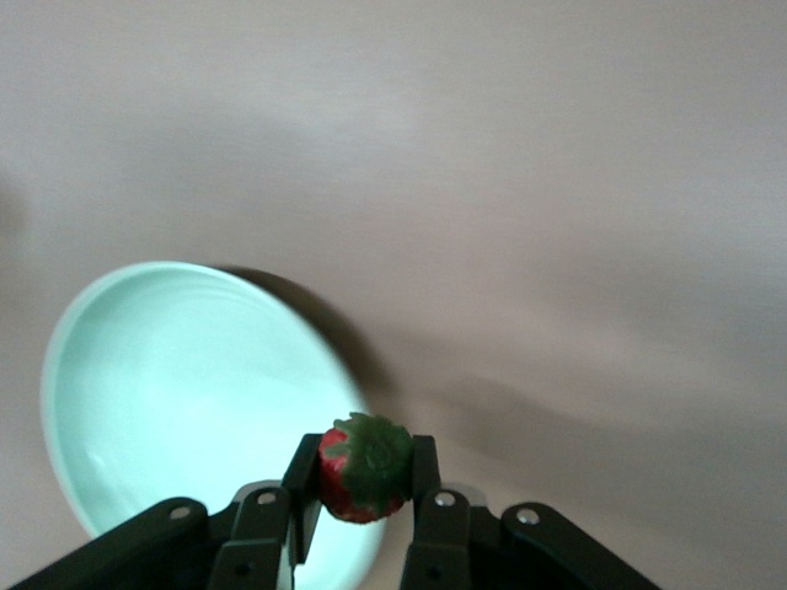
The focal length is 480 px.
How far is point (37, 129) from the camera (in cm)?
26.2
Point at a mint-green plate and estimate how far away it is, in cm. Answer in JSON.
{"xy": [185, 393], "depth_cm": 26.2}
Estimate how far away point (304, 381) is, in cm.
23.6
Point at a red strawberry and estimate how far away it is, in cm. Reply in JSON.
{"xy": [364, 470], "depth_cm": 13.4}
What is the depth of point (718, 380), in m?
0.189
